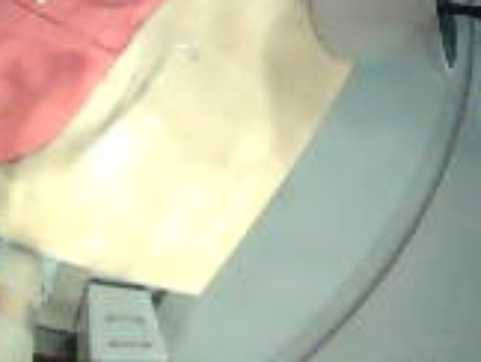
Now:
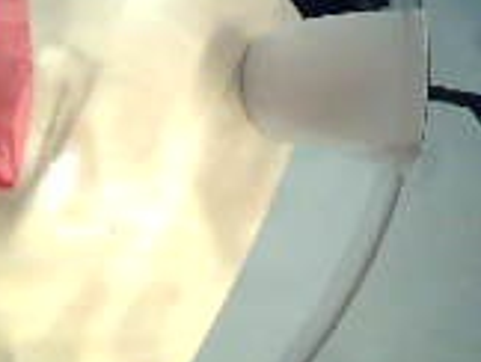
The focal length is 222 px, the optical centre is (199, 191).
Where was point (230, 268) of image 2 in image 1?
[280, 163]
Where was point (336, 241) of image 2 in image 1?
[376, 215]
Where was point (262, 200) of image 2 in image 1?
[318, 108]
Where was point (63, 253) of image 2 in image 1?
[152, 59]
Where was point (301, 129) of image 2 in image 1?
[354, 24]
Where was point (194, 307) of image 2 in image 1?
[238, 193]
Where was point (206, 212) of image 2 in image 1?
[271, 86]
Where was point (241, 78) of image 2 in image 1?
[310, 1]
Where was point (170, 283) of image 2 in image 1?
[226, 144]
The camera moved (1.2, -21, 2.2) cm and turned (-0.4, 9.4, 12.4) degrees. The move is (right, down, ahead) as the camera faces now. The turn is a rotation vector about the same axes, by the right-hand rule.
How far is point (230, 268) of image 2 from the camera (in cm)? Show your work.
In image 1: (280, 163)
Lens distortion: small
With the camera's turn undone = (280, 163) rotated by (0.4, -9.4, -12.4) degrees = (233, 150)
Disparity in y = 150 - 268 = -118 px
Pixels from centre = 150 - 191 = -41 px
Depth = (focal length × move down - pixels from centre × move ahead) / disparity = (222 × (-21) - (-41) × 2.2) / (-118) = (-4662 - (-90.2)) / (-118) = -4571.8 / (-118) = 38.7 cm
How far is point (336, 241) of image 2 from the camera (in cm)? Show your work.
In image 1: (376, 215)
Lens distortion: too large to triangulate
Estimated depth ≈ 66.6 cm
